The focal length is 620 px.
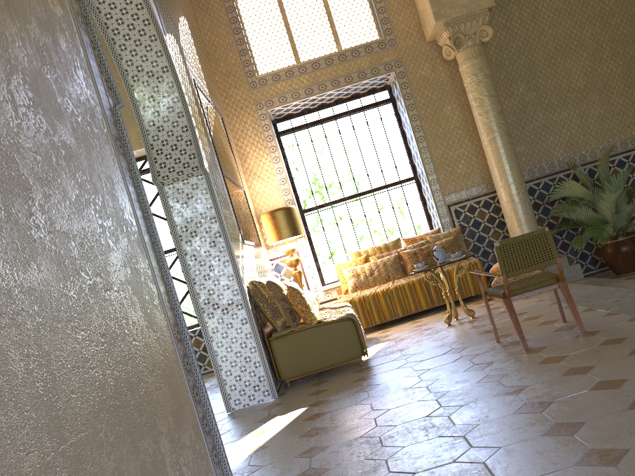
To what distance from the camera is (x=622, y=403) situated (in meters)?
4.19

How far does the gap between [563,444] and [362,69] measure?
10641 millimetres

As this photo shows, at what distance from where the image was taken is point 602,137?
13095 mm

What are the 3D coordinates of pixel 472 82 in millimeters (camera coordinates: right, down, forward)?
(3056, -3062, 12350)

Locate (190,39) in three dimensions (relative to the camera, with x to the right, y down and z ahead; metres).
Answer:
(-2.22, -3.46, 11.06)

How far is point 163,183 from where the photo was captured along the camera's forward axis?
26.7 ft

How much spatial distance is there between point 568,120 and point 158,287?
11.2 meters

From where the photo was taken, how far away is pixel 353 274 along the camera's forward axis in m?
12.4

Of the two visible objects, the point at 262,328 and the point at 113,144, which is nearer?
the point at 113,144

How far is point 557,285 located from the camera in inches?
268

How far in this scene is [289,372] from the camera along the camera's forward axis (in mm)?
8464

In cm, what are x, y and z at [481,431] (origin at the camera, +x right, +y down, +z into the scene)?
(121, 143, 449)

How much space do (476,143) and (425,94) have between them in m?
1.52

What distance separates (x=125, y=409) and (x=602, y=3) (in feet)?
44.5

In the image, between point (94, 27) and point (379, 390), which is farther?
point (379, 390)

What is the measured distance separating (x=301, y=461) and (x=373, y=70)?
32.4 ft

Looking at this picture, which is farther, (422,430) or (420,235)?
(420,235)

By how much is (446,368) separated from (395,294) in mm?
4913

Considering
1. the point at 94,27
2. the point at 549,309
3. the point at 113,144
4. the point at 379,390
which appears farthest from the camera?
the point at 549,309

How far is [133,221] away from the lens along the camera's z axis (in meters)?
4.35

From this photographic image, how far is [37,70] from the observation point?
348 centimetres

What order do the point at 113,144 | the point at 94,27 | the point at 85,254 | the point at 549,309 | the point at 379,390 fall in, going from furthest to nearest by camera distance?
the point at 549,309, the point at 379,390, the point at 94,27, the point at 113,144, the point at 85,254

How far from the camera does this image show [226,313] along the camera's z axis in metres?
8.14
